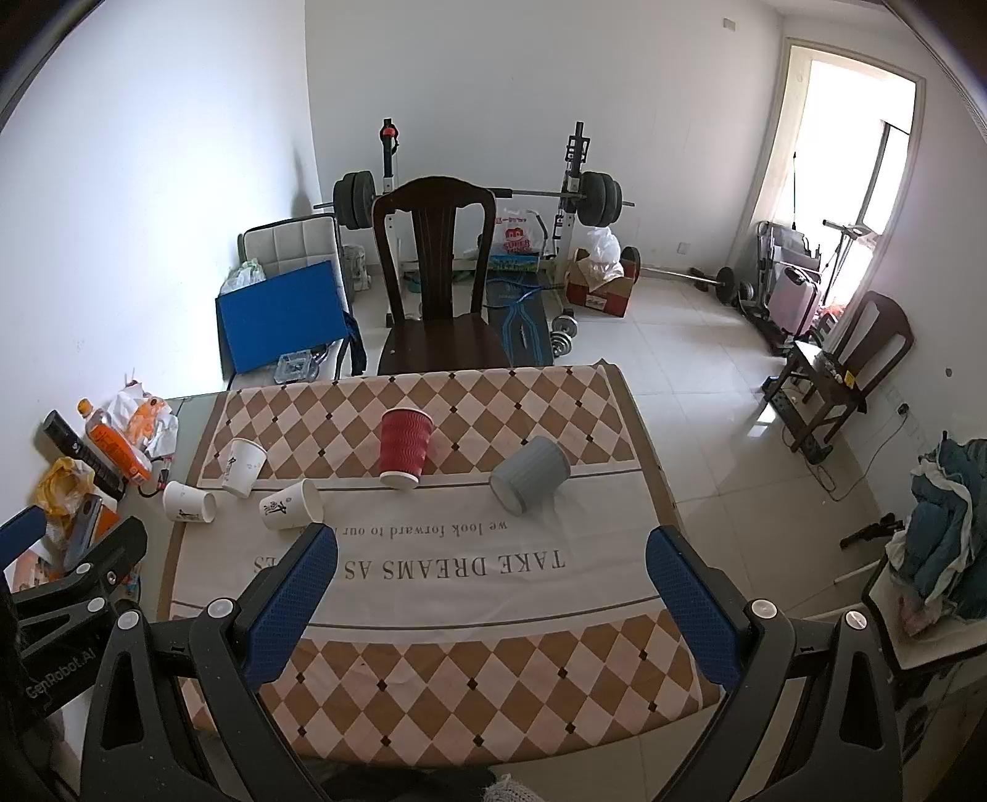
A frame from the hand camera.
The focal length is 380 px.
If the image is turned a quarter turn clockwise, does the white cup at (292, 504) end up lower or higher than the grey cup at (529, 474)?

higher

Camera's view: is rightward or leftward the way to push the white cup at (292, 504) so it ends up touching the grey cup at (529, 474)?

rightward

